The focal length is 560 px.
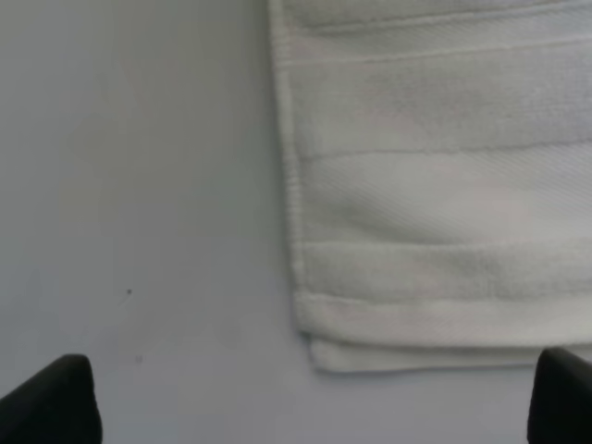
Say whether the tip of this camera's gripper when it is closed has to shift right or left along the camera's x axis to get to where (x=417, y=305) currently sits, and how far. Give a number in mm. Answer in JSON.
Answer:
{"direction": "right", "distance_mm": 37}

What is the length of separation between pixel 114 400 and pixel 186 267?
6.4 centimetres

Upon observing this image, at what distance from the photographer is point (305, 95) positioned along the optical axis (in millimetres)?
182

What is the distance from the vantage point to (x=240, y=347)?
0.211 meters

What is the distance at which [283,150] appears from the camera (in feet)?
0.619

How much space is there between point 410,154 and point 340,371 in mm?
81

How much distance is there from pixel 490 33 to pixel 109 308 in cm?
16.4

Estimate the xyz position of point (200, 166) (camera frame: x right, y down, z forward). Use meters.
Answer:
(-0.034, -0.021, 0.199)

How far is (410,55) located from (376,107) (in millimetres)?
18

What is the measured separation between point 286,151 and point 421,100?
0.046 meters

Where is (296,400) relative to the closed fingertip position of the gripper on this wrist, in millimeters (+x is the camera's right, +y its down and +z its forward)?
(-4, 36, 92)

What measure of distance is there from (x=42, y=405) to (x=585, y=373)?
95 millimetres

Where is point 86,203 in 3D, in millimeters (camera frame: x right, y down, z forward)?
(-77, -8, 208)

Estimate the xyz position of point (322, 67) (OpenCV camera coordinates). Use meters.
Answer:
(0.009, -0.051, 0.178)

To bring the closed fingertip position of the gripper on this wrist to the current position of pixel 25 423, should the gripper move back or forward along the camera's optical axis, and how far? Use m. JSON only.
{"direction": "back", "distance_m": 0.031}

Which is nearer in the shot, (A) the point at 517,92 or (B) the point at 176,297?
(A) the point at 517,92

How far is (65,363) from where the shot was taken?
10.8cm

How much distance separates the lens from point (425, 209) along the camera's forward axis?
0.182 m

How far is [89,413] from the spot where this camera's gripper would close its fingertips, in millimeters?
46

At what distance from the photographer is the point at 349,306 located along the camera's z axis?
193 mm

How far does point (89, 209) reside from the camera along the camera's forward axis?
209 millimetres

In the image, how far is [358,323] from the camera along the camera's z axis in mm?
193

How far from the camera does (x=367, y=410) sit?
0.685 feet
